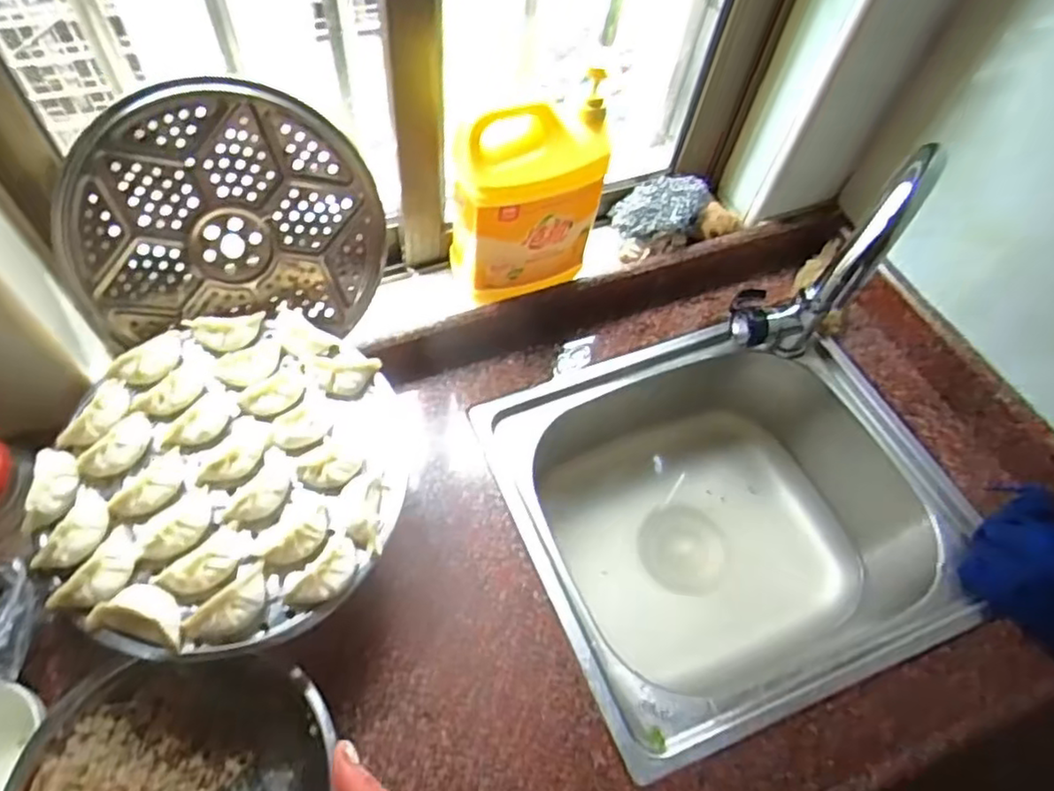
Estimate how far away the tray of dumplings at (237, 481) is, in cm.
56.4
